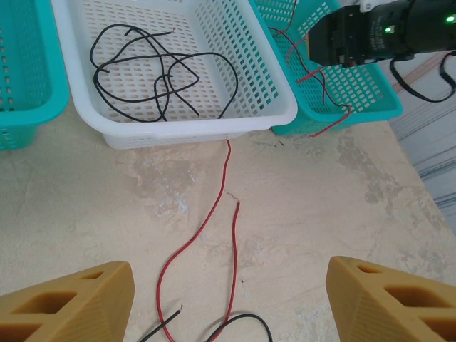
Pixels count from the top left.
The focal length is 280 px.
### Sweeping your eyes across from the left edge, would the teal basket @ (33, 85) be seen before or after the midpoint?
Before

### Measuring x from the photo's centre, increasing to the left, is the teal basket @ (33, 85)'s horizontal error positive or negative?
Positive

